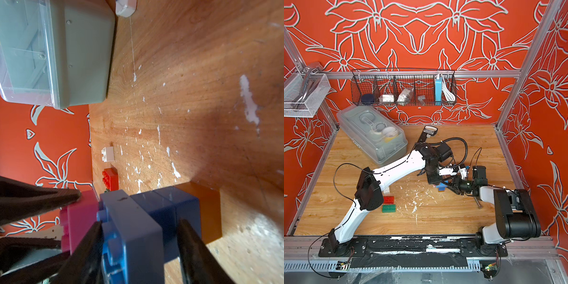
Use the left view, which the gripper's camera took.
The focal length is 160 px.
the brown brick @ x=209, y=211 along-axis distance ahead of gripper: 1.6 cm
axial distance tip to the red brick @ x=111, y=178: 21.8 cm
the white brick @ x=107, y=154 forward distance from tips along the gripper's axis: 25.6 cm
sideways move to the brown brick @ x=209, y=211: right: 4.8 cm
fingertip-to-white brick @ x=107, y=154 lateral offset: left: 8.1 cm
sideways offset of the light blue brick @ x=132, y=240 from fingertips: left: 0.4 cm
